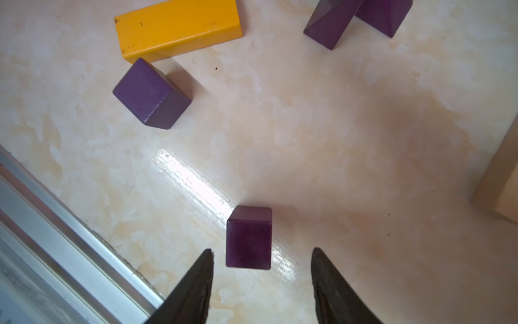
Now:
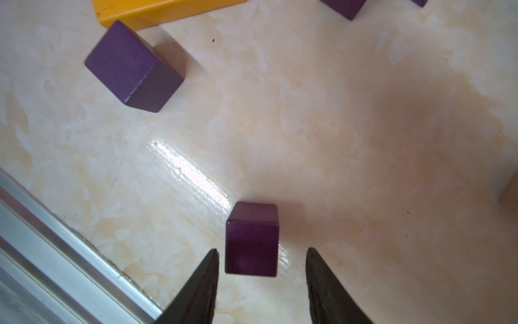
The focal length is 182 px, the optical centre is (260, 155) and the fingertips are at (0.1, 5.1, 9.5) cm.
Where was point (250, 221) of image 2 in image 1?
[247, 220]
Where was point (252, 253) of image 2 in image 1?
[249, 248]
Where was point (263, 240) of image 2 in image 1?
[258, 237]
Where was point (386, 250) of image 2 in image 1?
[371, 248]
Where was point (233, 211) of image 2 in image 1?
[233, 213]
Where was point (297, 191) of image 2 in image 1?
[289, 196]
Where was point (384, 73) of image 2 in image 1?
[361, 93]
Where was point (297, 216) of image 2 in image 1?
[289, 218]
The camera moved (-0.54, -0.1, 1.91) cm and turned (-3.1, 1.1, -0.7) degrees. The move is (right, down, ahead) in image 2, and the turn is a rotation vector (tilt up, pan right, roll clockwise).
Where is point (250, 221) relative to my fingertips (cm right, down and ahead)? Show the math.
Same point in image 1: (247, 220)
Lens distortion: small
With the camera's turn undone = (247, 220) rotated by (3.1, -1.1, 0.7) degrees = (243, 209)
Disparity in y = 209 − 221 = -12 px
Pixels from centre = 209 − 155 = 54 px
Depth = (focal length × move down − pixels from centre × move ahead) ÷ disparity = (182 × (-0.1) − 54 × 1.91) ÷ (-12) = (-18.2 − 103.14) ÷ (-12) = -121.34 ÷ (-12) = 10.1 cm
Right of the camera ≈ -0.5 cm
Down from the camera ≈ 3.4 cm
Offset = (right, down, depth) − fingertips = (-0.5, 3.4, 10.1) − (0.1, 5.1, 9.5) = (-0.6, -1.7, 0.6) cm
Between the fingers? maybe
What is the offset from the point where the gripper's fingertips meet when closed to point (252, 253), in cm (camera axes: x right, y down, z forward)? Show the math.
Same point in image 1: (249, 248)
Lens distortion: small
With the camera's turn undone = (249, 248) rotated by (3.1, -1.1, 0.7) degrees = (245, 236)
Disparity in y = 236 − 253 = -17 px
Pixels from centre = 236 − 155 = 81 px
Depth = (focal length × move down − pixels from centre × move ahead) ÷ disparity = (182 × (-0.1) − 81 × 1.91) ÷ (-17) = (-18.2 − 154.71) ÷ (-17) = -172.91 ÷ (-17) = 10.2 cm
Right of the camera ≈ -0.4 cm
Down from the camera ≈ 5.1 cm
Offset = (right, down, depth) − fingertips = (-0.4, 5.1, 10.2) − (0.1, 5.1, 9.5) = (-0.5, 0.0, 0.7) cm
Between the fingers? maybe
